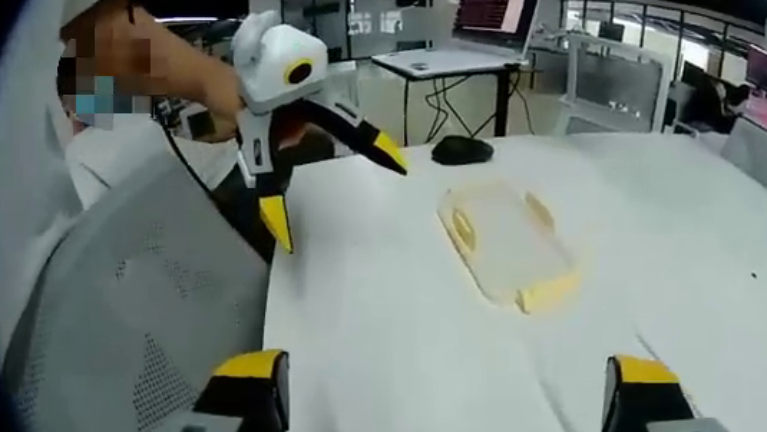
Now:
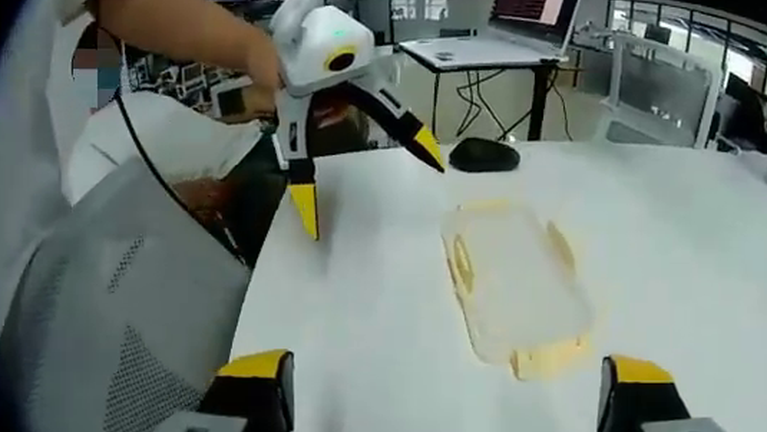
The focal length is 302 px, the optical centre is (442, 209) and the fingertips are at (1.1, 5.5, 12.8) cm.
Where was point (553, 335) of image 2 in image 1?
[545, 277]
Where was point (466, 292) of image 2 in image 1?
[469, 250]
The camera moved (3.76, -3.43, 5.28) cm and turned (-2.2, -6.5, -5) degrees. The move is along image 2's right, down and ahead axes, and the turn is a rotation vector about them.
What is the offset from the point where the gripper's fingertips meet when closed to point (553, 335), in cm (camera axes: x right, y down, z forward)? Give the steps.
In image 1: (545, 277)
Lens distortion: too large to triangulate
Depth by eye ≈ 21.5 cm
Right of the camera ≈ 8.9 cm
Down from the camera ≈ 10.1 cm
Offset = (right, down, depth) - fingertips = (8.9, 10.1, 21.5) - (1.1, 5.5, 12.8) = (7.8, 4.6, 8.7) cm
Would the fingertips close on that exact spot? no
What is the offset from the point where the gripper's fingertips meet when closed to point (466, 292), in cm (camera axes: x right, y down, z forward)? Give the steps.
In image 1: (469, 250)
Lens distortion: small
Corrected for the turn = (469, 250) rotated by (2.2, 6.5, 5) degrees = (501, 243)
Disparity in y = 243 - 292 = -49 px
Pixels from centre = 243 - 209 = 34 px
Depth = (focal length * move down - pixels from centre * move ahead) / disparity = (302 * (-3.43) - 34 * 5.28) / (-49) = (-1035.86 - 179.52) / (-49) = -1215.38 / (-49) = 24.8 cm
Right of the camera ≈ 2.1 cm
Down from the camera ≈ 7.0 cm
Offset = (right, down, depth) - fingertips = (2.1, 7.0, 24.8) - (1.1, 5.5, 12.8) = (1.0, 1.5, 12.0) cm
Would the fingertips close on that exact spot? no
